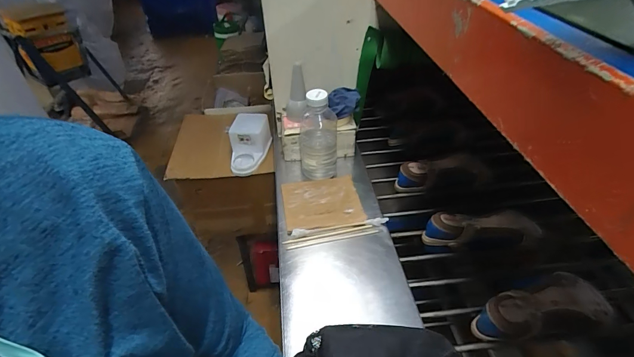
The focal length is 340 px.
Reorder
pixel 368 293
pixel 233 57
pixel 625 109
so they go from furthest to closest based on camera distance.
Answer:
pixel 233 57 > pixel 368 293 > pixel 625 109

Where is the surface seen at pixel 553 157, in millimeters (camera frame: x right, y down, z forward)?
(205, -18, 294)

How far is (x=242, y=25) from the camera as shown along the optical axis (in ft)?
5.70

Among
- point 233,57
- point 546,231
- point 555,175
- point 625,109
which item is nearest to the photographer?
point 625,109

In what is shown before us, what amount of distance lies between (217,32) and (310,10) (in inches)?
36.75

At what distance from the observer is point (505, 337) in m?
0.58

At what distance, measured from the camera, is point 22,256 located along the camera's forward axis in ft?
0.45

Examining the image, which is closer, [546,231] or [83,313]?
[83,313]

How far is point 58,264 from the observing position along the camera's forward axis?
0.14m

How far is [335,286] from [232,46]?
1238 millimetres

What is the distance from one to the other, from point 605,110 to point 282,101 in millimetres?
786

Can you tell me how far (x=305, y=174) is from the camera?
88.4 cm

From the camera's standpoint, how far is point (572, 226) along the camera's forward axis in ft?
2.58

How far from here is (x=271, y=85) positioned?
949mm

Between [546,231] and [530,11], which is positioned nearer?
[530,11]

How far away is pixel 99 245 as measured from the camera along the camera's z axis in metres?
0.15

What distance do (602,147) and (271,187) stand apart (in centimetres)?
89.4

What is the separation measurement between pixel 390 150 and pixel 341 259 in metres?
0.48

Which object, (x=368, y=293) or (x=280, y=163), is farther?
(x=280, y=163)

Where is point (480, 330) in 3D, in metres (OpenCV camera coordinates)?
(0.285, 0.264, 0.589)

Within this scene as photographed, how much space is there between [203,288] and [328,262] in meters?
0.45

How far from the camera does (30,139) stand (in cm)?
14.9

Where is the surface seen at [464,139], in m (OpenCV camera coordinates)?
(0.447, -0.116, 1.025)
